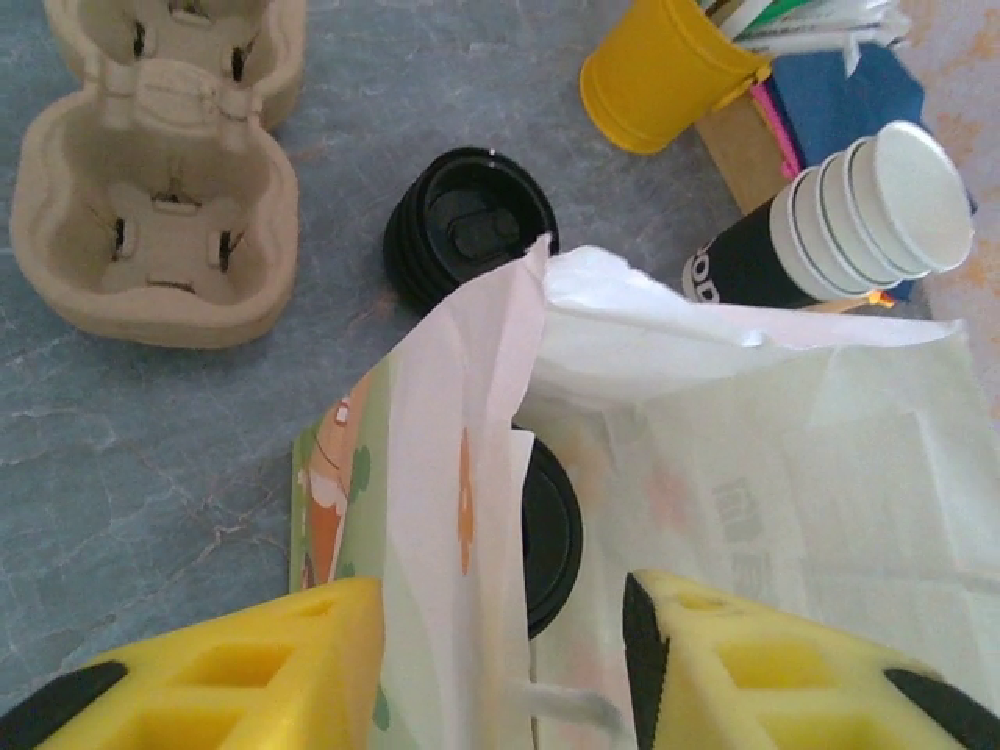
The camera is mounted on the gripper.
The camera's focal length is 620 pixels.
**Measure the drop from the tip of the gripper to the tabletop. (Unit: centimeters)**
24.7 centimetres.

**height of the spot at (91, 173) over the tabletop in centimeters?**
5.1 centimetres.

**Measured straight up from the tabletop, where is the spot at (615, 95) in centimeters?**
2.7 centimetres.

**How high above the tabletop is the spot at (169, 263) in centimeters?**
2.9 centimetres.

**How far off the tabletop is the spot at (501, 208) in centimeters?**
4.9 centimetres.

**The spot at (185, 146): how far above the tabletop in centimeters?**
6.0 centimetres.

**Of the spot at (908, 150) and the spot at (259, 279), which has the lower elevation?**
The spot at (259, 279).

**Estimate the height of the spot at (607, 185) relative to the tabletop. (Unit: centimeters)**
0.0 centimetres.

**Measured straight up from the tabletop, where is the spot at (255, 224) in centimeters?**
6.7 centimetres.

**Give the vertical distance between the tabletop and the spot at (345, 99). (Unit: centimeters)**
0.0 centimetres.

